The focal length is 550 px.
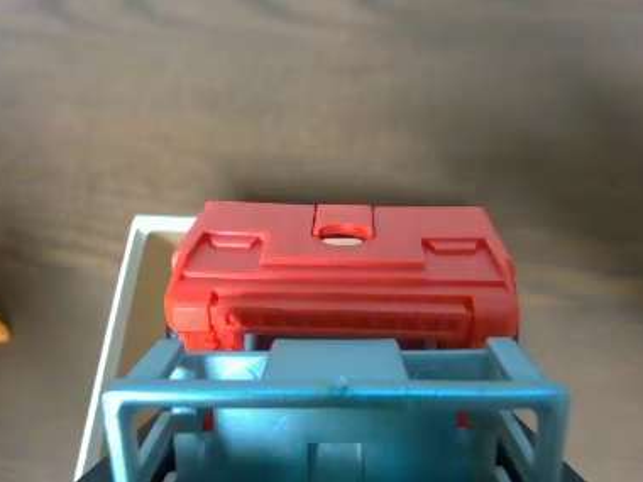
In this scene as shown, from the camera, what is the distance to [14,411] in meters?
0.387

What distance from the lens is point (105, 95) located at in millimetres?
456

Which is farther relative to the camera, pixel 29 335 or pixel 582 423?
pixel 29 335

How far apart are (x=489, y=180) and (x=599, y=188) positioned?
2.82 inches

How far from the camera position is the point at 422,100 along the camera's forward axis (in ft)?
1.323

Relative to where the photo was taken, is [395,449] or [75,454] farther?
[75,454]

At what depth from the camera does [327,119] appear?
411 millimetres

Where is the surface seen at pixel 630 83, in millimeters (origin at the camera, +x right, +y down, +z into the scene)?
(217, -111, 379)

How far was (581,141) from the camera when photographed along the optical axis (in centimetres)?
37.3

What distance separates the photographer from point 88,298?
0.403 metres

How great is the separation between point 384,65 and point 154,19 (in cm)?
20.6

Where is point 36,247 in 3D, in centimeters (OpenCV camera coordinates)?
(-21.8, 0.5, 42.5)

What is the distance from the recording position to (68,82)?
468 mm

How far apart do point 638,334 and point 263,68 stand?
32.6 cm

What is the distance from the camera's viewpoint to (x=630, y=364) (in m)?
0.325

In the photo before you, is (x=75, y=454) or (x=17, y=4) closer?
(x=75, y=454)

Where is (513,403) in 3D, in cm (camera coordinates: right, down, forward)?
(2.2, 1.8, 6.1)

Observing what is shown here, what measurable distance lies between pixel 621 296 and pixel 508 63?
0.184 metres

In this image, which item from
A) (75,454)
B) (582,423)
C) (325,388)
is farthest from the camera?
(75,454)

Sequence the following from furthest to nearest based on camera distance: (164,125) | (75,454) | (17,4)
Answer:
(17,4) > (164,125) > (75,454)

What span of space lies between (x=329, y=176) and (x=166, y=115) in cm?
14.5

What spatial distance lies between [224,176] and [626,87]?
0.968ft

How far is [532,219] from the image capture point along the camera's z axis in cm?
36.3
